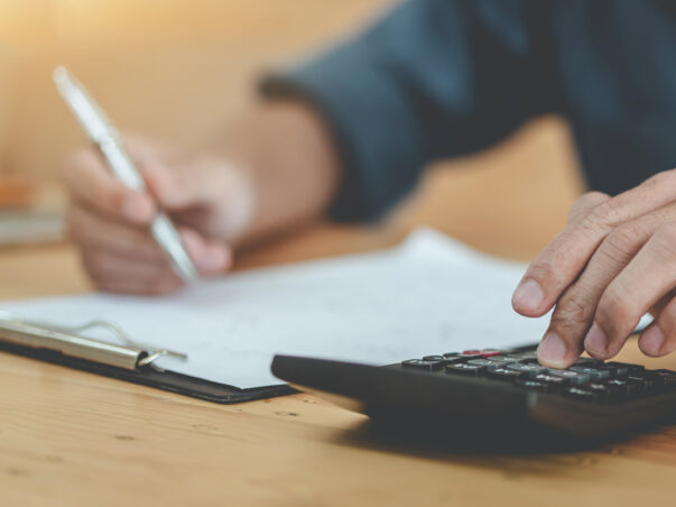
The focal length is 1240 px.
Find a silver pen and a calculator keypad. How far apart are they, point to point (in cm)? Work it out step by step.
Silver pen: pixel (122, 165), depth ≈ 64.3 cm
Calculator keypad: pixel (554, 380), depth ≈ 41.7 cm
Gap across the image ≈ 21.5 cm
Depth gap = 64.3 - 41.7 = 22.6 cm
Total distance = √(gap across the image² + depth gap²) = √(21.5² + 22.6²) = 31.2 cm
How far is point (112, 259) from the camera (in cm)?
66.1
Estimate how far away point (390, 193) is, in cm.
87.7
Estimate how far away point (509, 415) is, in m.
0.396
